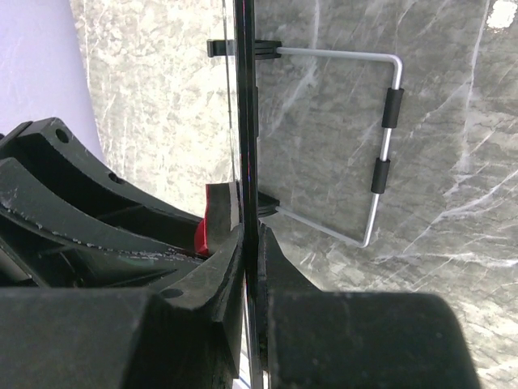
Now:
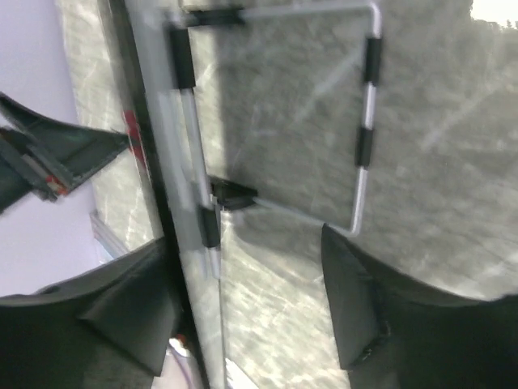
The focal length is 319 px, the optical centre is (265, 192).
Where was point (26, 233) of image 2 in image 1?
hidden
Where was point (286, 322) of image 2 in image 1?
hidden
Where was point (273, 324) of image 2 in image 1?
hidden
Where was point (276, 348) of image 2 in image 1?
hidden
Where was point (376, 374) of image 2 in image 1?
on the gripper
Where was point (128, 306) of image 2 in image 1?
on the gripper
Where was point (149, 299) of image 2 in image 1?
on the gripper
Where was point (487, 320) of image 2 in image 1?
on the gripper
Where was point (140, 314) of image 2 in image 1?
on the gripper
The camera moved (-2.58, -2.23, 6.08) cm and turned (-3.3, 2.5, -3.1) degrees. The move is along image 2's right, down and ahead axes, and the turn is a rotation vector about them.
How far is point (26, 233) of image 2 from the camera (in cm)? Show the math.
Match in image 1: hidden, so can't triangulate
Depth by eye ~ 60.6 cm
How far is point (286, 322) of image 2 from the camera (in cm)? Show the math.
Match in image 1: hidden, so can't triangulate
Depth by eye ~ 34.2 cm
